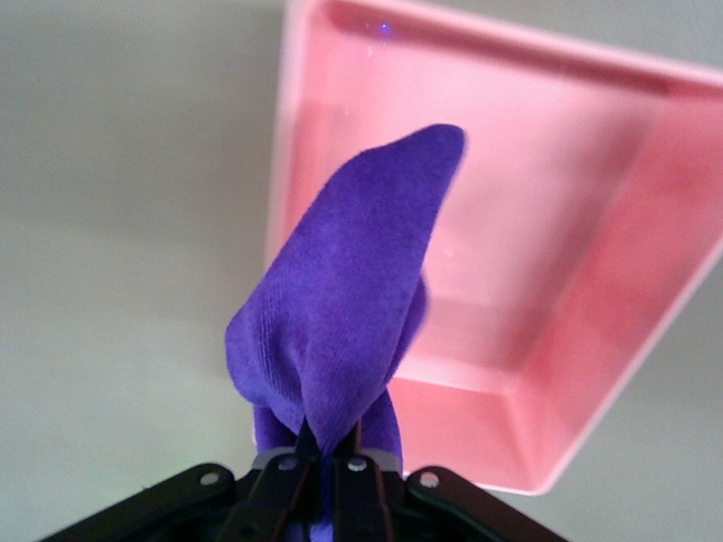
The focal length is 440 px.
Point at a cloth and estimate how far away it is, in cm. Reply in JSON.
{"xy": [320, 338], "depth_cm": 15.0}
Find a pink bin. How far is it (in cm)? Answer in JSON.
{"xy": [578, 232], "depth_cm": 34.2}
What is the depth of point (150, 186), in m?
0.343
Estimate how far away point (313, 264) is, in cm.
15.8
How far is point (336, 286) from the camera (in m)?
0.155
